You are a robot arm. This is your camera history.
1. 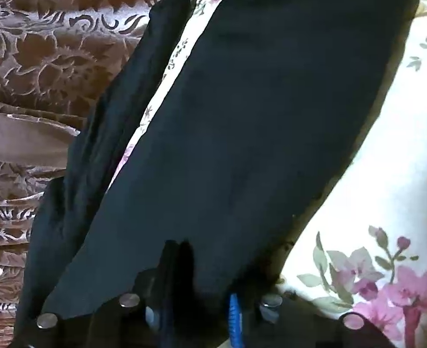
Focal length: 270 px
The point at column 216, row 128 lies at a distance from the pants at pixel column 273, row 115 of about 33 millimetres.
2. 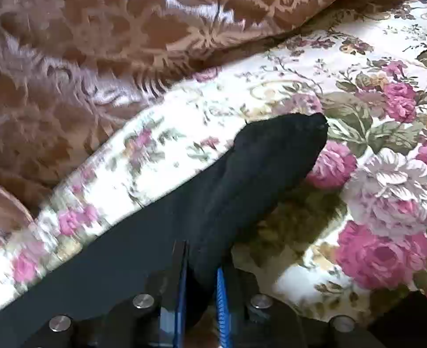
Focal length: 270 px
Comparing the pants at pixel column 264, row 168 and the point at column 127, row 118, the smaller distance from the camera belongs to the pants at pixel column 264, row 168.
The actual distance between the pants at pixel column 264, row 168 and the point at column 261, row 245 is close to 85 millimetres.
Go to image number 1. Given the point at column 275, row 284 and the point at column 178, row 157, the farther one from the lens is the point at column 178, row 157.
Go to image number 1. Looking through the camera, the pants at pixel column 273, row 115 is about 105 millimetres away.
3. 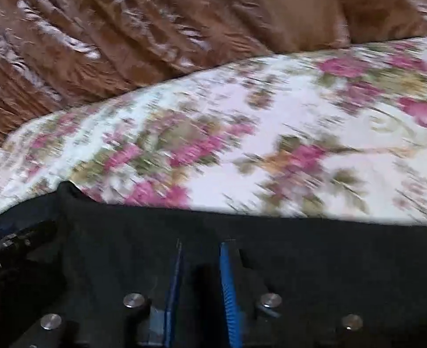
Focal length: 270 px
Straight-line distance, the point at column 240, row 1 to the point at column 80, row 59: 342 millimetres.
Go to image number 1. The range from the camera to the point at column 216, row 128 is 129 millimetres.
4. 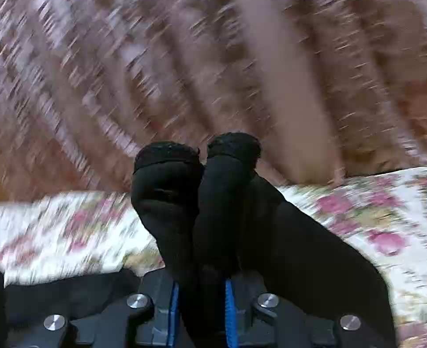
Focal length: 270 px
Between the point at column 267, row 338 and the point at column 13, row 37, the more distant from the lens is the point at column 13, row 37.
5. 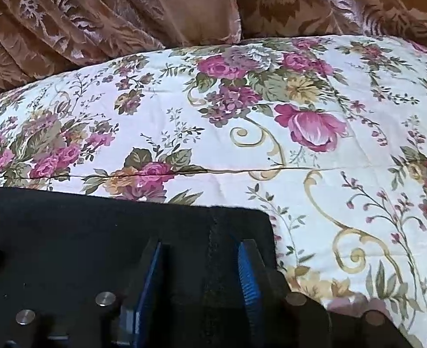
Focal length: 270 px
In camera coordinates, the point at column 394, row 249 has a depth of 144 millimetres.
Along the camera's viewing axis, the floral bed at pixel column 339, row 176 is 191 millimetres out.
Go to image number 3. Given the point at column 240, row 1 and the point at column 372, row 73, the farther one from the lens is the point at column 240, row 1.
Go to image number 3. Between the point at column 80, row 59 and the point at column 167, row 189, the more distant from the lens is the point at column 80, row 59.
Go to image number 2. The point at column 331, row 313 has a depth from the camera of 134 millimetres.
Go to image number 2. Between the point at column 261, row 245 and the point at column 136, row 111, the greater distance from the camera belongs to the point at column 136, row 111.
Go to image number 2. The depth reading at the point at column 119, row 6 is 260 millimetres.
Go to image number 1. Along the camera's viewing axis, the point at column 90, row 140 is 321 millimetres out.
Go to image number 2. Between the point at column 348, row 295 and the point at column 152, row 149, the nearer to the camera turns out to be the point at column 348, row 295.
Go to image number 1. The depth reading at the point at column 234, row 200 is 107 millimetres.
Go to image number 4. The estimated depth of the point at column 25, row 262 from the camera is 507 millimetres.
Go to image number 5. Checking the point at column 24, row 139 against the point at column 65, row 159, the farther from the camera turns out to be the point at column 24, row 139.
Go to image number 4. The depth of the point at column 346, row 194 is 471 millimetres.
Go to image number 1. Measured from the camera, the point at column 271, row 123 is 105 millimetres away.
